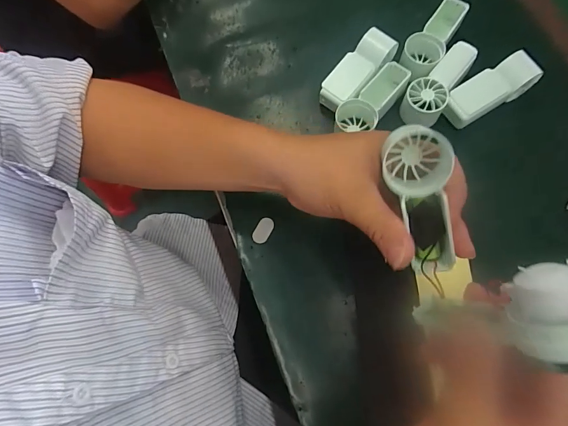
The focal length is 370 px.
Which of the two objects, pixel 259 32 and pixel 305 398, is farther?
pixel 259 32

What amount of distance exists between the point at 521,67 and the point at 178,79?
350mm

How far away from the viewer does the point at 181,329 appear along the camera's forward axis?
0.32m

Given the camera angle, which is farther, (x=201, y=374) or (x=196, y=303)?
(x=196, y=303)

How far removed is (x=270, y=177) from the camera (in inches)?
11.08

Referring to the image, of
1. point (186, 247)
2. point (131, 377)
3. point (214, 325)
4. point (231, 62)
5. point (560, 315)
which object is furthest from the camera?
point (186, 247)

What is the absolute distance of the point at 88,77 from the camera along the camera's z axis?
30.9cm

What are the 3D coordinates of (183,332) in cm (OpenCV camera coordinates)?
(-8.6, 10.3, 31.8)

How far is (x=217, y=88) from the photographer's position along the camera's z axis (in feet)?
1.35

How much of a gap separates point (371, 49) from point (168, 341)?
0.33 meters

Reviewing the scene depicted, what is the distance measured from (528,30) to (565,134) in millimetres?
150

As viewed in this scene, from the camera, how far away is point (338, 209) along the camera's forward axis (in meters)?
0.25

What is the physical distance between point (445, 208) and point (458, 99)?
190mm

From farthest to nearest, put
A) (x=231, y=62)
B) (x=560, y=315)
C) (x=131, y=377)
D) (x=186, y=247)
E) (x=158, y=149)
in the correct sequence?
1. (x=186, y=247)
2. (x=231, y=62)
3. (x=158, y=149)
4. (x=131, y=377)
5. (x=560, y=315)

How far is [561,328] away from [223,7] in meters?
0.46

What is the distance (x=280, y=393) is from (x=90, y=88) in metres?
0.38

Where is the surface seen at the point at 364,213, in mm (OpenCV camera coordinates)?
(52, 0, 243)

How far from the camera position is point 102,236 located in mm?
274

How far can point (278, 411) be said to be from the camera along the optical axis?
44.6 cm

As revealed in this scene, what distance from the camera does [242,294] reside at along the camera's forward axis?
48.0 cm

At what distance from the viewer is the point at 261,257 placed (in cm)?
34.9

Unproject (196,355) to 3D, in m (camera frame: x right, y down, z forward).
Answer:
(-0.075, 0.121, 0.317)

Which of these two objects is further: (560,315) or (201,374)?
(201,374)
